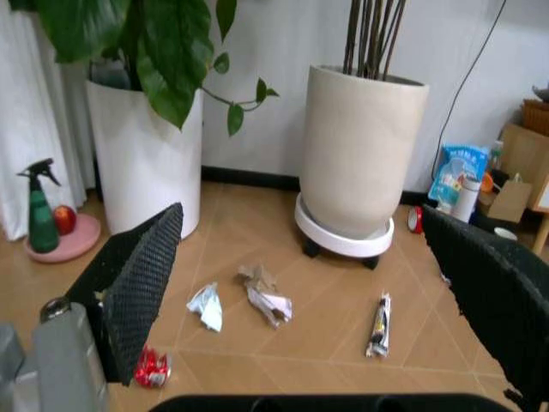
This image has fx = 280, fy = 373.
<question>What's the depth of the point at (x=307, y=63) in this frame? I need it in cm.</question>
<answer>approx. 131.4cm</answer>
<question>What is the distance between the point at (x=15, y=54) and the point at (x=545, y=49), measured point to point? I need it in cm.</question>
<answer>approx. 211.7cm</answer>
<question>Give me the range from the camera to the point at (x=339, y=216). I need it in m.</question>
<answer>approx. 0.974m</answer>
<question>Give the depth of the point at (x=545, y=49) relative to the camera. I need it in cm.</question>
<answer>approx. 129.1cm</answer>
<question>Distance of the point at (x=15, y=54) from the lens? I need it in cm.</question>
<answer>approx. 83.4cm</answer>
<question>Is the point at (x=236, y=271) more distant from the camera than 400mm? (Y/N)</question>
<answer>Y</answer>
